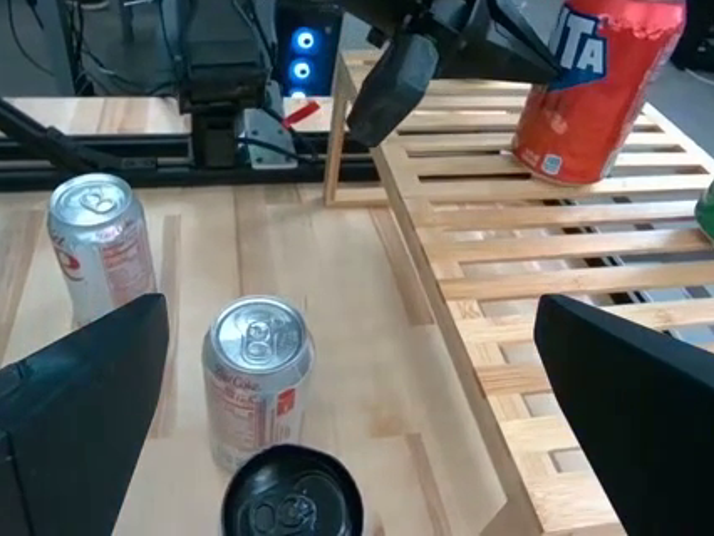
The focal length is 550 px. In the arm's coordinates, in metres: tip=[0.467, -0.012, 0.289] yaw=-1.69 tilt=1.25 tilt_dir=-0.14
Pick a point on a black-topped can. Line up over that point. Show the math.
Black-topped can: at (294, 496)
Spot straight below the gripper: below the picture
Error right in the picture ≈ -0.010 m
Error up in the picture ≈ 0.027 m
Picture right, in the arm's axes = (cos(yaw), sin(yaw)) = (cos(-1.69), sin(-1.69)) = (-0.119, -0.993)
Picture up, in the arm's axes = (-sin(yaw), cos(yaw)) = (0.993, -0.119)
Move = error right × picture right + error up × picture up = -0.010 × (-0.119, -0.993) + 0.027 × (0.993, -0.119) = (0.028, 0.007) m
Target = tip + move = (0.467, -0.012) + (0.028, 0.007) = (0.495, -0.005) m
Distance to move = √(0.028² + 0.007²) = 0.029 m
Already lined up (within 0.02 m)? 0.029 ≥ 0.02, so no
